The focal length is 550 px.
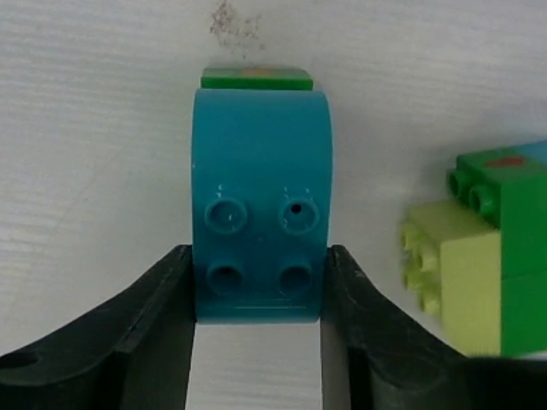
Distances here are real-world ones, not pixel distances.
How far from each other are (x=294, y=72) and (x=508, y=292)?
0.095 m

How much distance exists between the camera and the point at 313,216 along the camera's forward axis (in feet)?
0.416

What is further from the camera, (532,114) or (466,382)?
(532,114)

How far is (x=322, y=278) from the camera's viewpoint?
130 millimetres

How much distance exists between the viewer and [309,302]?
0.136 meters

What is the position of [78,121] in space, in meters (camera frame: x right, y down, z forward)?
(-0.060, -0.026, 0.167)

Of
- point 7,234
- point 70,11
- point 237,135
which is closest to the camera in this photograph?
point 237,135

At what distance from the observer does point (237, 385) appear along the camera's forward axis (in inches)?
8.14

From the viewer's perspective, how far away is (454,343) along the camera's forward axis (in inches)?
6.87

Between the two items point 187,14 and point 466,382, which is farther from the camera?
point 187,14

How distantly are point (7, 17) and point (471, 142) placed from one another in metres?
0.150

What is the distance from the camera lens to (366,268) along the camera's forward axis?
196mm

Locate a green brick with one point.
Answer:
(256, 78)

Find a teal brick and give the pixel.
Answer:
[258,203]

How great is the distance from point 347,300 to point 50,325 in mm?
129

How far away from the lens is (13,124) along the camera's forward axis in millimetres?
165

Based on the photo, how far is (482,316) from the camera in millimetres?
171

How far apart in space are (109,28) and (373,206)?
0.102 m

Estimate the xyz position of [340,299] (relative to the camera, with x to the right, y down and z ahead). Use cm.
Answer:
(1.3, 1.8, 10.5)
